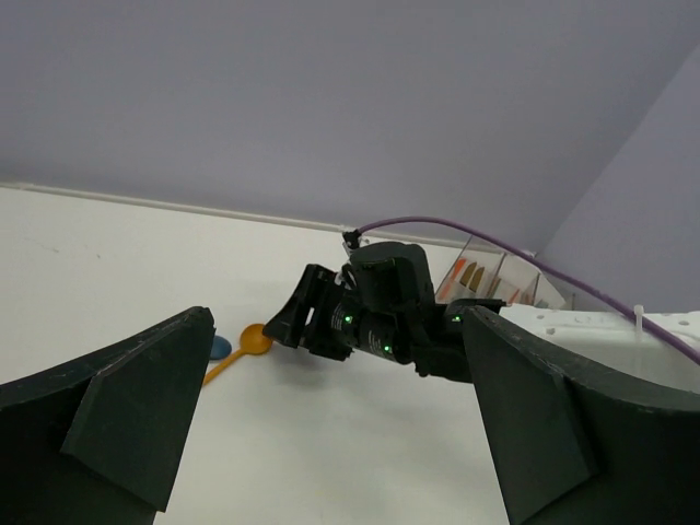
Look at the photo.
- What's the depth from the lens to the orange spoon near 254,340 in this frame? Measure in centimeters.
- 55.5 cm.
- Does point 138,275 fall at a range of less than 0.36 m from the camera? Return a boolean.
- False
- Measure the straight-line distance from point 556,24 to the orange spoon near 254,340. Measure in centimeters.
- 71.3 cm.
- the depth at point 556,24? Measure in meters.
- 0.719 m.
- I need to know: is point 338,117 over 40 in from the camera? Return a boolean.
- False
